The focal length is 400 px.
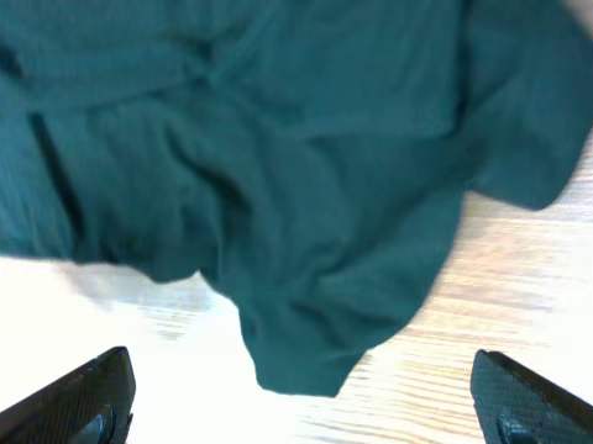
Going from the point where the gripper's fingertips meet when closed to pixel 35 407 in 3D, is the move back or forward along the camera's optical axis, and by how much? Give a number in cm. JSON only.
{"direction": "back", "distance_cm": 3.0}

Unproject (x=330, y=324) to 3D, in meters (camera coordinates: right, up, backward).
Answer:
(0.030, -0.089, -0.346)

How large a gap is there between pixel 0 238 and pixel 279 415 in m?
0.397

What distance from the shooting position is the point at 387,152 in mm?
298

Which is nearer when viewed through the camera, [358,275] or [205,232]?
[358,275]

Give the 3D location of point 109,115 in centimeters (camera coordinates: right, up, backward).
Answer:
(-17.7, 10.1, -38.4)

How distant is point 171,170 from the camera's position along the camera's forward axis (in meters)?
0.375

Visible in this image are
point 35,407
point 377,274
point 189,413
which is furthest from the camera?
point 189,413

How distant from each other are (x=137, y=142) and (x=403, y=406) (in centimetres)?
34.5

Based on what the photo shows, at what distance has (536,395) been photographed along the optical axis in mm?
69

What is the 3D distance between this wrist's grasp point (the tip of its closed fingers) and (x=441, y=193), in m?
0.230

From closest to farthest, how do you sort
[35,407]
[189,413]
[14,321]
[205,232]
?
1. [35,407]
2. [205,232]
3. [189,413]
4. [14,321]

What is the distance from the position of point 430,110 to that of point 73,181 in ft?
1.186

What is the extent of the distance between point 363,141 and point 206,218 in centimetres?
16.0

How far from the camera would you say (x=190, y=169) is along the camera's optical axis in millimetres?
367

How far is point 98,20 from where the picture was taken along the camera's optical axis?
359 mm

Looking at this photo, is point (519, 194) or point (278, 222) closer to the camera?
point (519, 194)

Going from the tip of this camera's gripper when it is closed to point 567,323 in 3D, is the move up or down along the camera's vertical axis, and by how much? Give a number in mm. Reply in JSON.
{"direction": "down", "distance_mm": 40}

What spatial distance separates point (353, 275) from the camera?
33.5 centimetres

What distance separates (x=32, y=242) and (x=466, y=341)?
0.478 metres

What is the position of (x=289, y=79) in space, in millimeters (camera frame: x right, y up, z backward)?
(-5, 111, -310)

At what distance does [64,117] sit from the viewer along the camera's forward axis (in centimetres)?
40.6

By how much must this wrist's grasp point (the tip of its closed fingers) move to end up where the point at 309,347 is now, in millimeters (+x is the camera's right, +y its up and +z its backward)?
(8, -75, -257)

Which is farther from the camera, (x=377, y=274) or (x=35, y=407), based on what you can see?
(x=377, y=274)

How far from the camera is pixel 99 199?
0.420 meters

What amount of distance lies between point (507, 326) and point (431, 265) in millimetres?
73

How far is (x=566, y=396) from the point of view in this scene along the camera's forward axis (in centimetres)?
6.7
